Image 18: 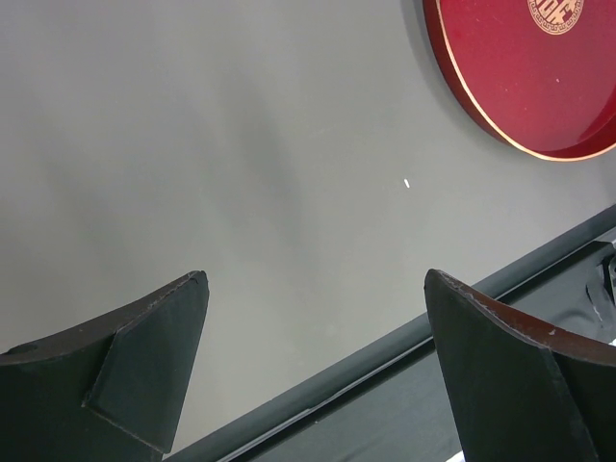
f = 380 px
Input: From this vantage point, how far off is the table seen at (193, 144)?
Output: 25.6 cm
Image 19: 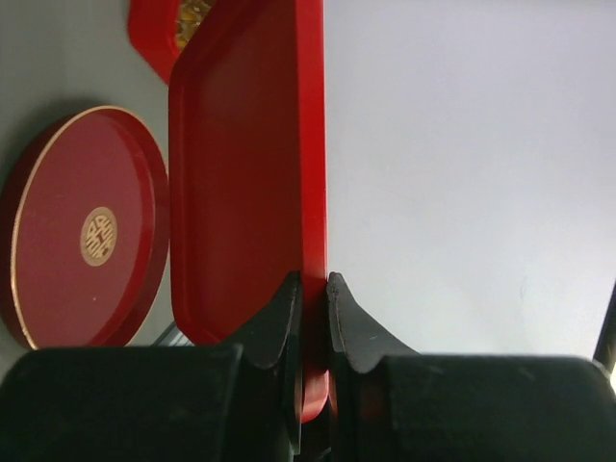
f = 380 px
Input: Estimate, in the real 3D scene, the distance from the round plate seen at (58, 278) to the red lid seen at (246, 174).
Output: 32.0 cm
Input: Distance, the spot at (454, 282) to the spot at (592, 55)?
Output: 53.1 cm
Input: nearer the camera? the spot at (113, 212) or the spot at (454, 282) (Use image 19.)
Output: The spot at (113, 212)
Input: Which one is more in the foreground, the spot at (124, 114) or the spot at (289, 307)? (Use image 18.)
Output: The spot at (124, 114)
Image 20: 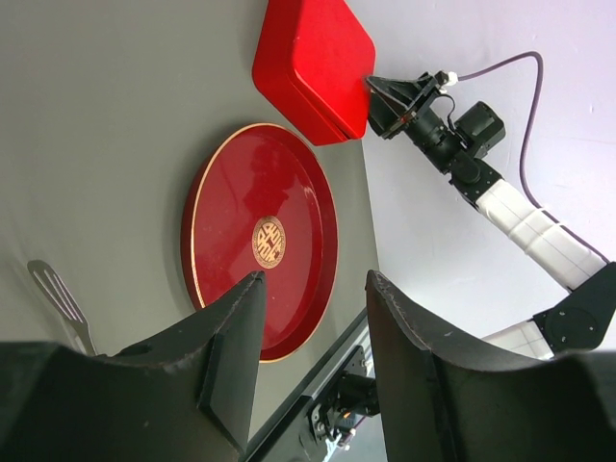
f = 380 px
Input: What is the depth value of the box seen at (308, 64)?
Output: 47.6 cm
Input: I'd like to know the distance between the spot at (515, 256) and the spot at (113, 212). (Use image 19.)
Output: 80.1 cm
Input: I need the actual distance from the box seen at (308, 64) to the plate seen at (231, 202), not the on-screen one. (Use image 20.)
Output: 20.3 cm
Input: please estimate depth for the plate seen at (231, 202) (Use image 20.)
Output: 44.2 cm
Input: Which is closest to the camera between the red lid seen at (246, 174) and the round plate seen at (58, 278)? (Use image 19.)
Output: The red lid
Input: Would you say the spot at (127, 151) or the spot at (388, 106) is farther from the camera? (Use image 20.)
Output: The spot at (388, 106)
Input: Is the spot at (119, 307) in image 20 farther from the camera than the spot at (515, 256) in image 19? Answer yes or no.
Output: No
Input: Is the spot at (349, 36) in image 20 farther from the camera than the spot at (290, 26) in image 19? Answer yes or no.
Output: Yes
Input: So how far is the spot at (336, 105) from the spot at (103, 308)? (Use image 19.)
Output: 57.4 cm
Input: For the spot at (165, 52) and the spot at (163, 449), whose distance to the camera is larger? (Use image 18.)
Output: The spot at (165, 52)
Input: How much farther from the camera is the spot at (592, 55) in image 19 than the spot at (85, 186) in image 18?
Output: 49.2 cm
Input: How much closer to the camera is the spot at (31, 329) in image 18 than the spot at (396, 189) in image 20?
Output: 58.1 cm
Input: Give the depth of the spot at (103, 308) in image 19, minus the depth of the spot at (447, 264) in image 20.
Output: -33.8 cm
